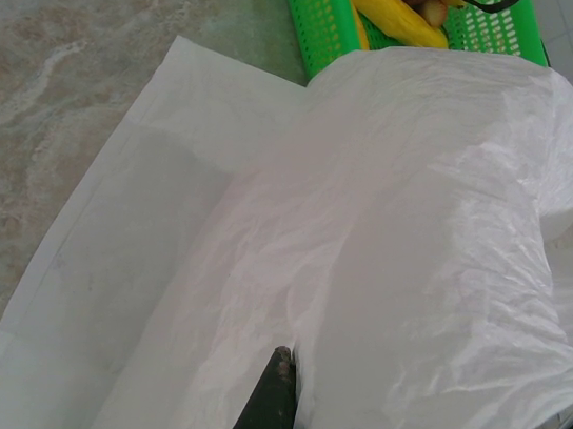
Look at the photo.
camera to the spot at pixel (299, 1) distance pls
Report lengths in m. Format: JSON
Answer: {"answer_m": 0.353}
Let me know the depth of the spot at pixel (75, 170). Report lengths in m. Format: JSON
Answer: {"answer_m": 0.274}
What is the distance between the camera and the spot at pixel (36, 250) (m)? Format: JSON
Answer: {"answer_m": 0.255}
Estimate the camera's range to the spot at pixel (110, 145). Report lengths in m. Format: JSON
Answer: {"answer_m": 0.287}
Checking: how far is the spot at pixel (73, 251) from my camera right now (m)? Format: JSON
Answer: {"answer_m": 0.265}
Range to the spot at pixel (134, 303) (m)? Format: JSON
Answer: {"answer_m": 0.279}
Please tell me the depth of the spot at pixel (21, 5) as seen from the camera. Report lengths in m. Format: JSON
Answer: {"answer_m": 0.273}
